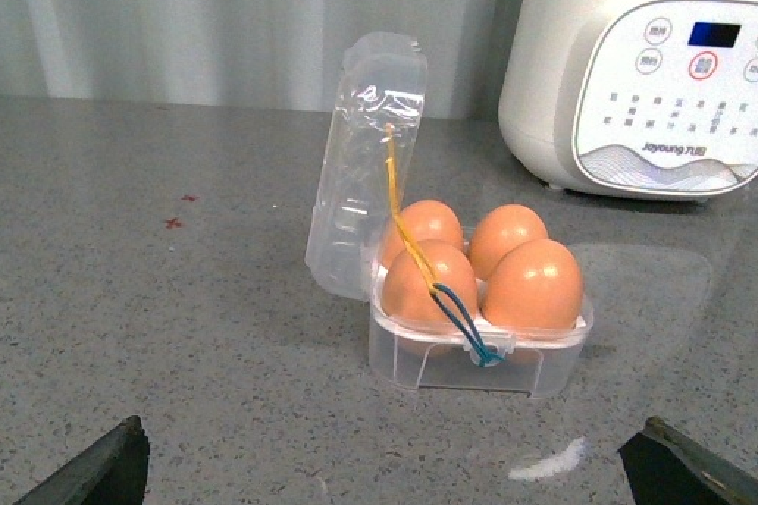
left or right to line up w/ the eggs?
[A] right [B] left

[A]

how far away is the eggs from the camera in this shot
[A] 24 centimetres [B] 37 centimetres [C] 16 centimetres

[A]

